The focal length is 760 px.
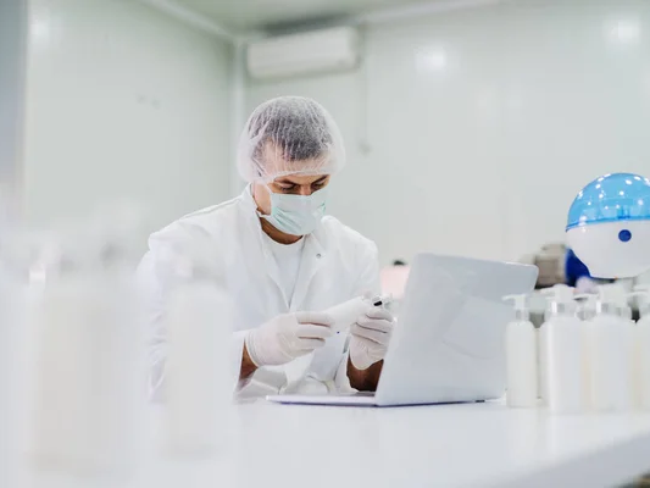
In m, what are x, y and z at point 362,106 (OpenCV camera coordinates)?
(0.20, -0.73, 4.03)

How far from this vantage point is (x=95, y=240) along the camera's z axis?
0.52 meters

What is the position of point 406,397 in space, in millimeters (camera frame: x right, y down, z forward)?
(125, 234, 1155)

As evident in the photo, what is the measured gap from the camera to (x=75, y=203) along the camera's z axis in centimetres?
320

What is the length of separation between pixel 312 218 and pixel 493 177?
2.02m

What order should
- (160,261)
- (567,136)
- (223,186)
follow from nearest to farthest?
1. (160,261)
2. (567,136)
3. (223,186)

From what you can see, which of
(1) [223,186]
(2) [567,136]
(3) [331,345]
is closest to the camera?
(3) [331,345]

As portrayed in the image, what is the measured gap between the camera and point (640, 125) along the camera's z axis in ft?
11.0

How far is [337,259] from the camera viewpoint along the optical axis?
1960 millimetres

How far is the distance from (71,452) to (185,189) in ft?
11.5

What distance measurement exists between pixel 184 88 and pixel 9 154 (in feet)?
3.78

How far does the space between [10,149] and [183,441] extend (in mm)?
2793

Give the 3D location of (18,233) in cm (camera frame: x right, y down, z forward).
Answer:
(-21, -1, 53)

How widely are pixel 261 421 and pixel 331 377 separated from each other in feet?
3.08

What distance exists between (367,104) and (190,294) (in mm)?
3536

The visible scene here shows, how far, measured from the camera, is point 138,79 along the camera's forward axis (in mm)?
3657

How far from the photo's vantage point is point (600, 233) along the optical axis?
4.15 ft

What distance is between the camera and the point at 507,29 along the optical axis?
12.1 ft

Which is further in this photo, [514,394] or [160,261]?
[514,394]

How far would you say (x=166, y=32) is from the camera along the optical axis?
12.7ft

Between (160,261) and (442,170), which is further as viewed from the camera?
(442,170)

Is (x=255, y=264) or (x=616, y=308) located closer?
(x=616, y=308)

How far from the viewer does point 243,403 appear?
1.25m
